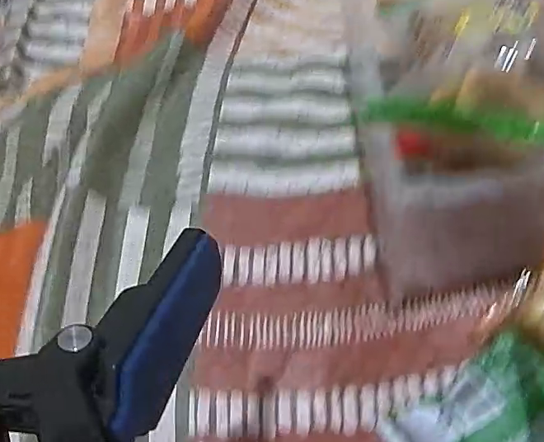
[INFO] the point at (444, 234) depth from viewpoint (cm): 16
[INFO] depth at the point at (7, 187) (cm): 30
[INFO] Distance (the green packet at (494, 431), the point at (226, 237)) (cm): 15
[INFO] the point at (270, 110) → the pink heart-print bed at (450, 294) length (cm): Pink heart-print bed not found.
